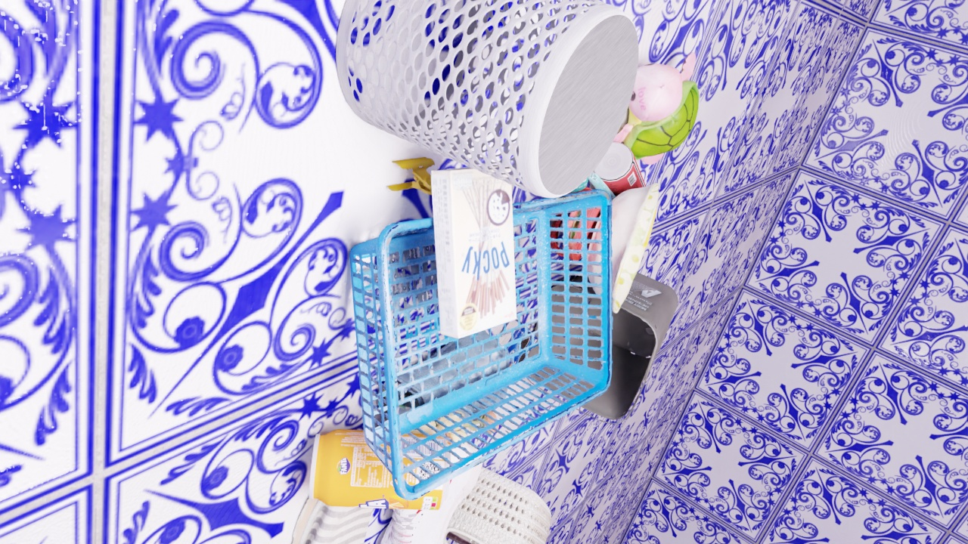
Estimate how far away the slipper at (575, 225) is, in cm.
98.2
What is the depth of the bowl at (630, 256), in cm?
97.8
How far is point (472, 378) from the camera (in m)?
0.708
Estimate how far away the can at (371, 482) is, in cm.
74.0
